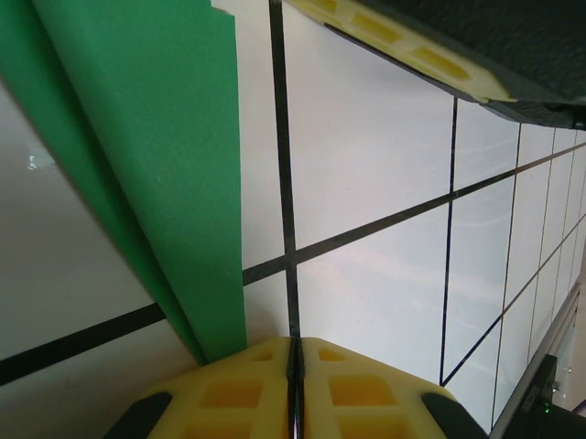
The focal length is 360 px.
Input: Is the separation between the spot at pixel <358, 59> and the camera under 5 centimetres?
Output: No
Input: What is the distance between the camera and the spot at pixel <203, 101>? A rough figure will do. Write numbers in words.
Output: Seven centimetres
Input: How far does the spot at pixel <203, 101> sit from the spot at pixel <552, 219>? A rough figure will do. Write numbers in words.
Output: Thirty-seven centimetres
